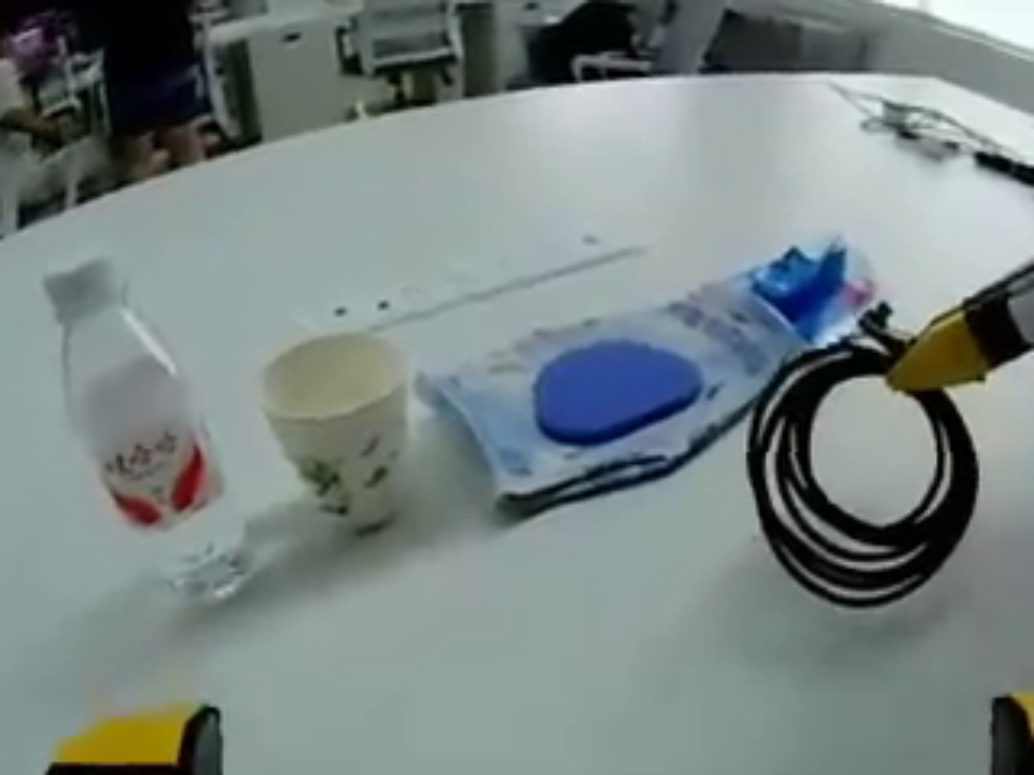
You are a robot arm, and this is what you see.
Which way should the wrist shift in the image, left or right, to go from hovering above the plastic bottle at (x=140, y=431) to hovering above the paper cup? Format: JSON
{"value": "right"}
Once the photo is flipped left to right, which side of the frame holds the paper cup, left or right? Format: JSON
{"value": "right"}
Which side of centre would the plastic bottle at (x=140, y=431) appear on in a copy of this photo wrongly mirrored left-to-right once, right or left? Format: JSON
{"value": "right"}
